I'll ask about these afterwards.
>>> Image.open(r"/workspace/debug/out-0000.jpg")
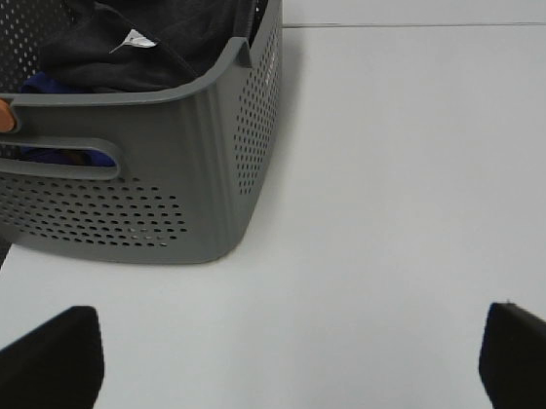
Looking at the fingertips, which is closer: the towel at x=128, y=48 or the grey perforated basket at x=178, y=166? grey perforated basket
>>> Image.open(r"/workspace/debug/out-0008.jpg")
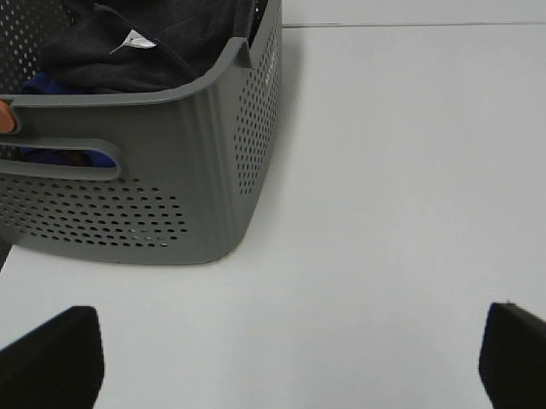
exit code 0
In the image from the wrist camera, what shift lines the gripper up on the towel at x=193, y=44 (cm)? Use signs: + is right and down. [-8.5, -5.9]
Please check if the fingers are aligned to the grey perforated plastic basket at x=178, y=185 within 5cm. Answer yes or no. no
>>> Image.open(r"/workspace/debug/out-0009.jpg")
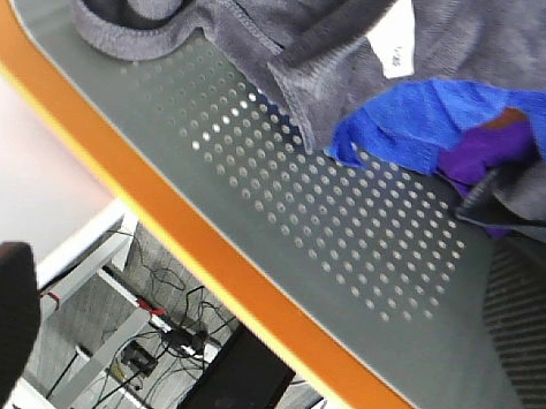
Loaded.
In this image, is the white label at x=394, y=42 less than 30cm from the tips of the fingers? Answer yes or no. yes
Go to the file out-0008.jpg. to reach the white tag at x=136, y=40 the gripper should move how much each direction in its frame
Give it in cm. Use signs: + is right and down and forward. [-13.0, -6.3, +34.3]
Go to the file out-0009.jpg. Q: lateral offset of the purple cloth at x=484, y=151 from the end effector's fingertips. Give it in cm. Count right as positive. +14.4
